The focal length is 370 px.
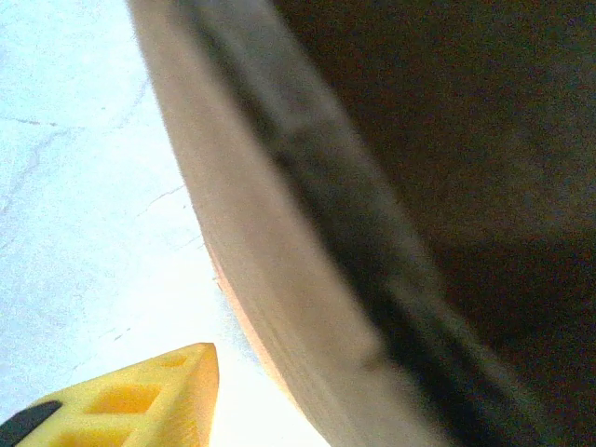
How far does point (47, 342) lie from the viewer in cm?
15.4

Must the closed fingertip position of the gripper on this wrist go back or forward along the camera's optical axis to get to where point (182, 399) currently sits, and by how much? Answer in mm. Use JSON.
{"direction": "back", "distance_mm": 26}

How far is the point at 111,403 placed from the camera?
6.9 cm

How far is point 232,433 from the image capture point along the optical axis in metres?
0.156

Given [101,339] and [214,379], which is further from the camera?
[101,339]

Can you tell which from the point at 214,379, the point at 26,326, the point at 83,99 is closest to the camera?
the point at 214,379

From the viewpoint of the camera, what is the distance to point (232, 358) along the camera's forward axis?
0.164m

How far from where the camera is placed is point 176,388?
0.068m

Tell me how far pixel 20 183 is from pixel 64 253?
41mm

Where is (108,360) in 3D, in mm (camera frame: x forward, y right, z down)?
(156, -79, 59)

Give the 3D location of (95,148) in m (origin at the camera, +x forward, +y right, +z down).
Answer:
(0.181, -0.098, -0.038)

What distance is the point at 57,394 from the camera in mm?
67

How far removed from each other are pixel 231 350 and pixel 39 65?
0.176m

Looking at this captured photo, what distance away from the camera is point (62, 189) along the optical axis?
0.568 feet

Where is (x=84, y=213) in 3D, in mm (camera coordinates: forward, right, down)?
(172, -99, -5)

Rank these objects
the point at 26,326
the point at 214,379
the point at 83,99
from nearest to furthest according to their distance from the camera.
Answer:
1. the point at 214,379
2. the point at 26,326
3. the point at 83,99

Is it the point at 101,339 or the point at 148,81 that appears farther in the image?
the point at 148,81

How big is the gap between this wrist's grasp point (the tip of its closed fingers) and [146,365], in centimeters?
3.6

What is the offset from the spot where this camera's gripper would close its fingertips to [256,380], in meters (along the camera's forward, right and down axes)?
(0.071, -0.017, 0.035)

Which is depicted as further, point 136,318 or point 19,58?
point 19,58

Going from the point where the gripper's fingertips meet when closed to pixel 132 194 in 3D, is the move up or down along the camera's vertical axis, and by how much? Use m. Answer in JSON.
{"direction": "up", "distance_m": 0.050}

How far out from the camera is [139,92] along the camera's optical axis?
7.61 inches

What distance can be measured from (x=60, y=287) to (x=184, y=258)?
55 millimetres

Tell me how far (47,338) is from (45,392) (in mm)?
21

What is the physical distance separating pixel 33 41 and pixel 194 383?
21.1 centimetres

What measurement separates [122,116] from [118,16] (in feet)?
0.212

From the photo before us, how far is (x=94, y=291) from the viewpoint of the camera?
0.535 feet
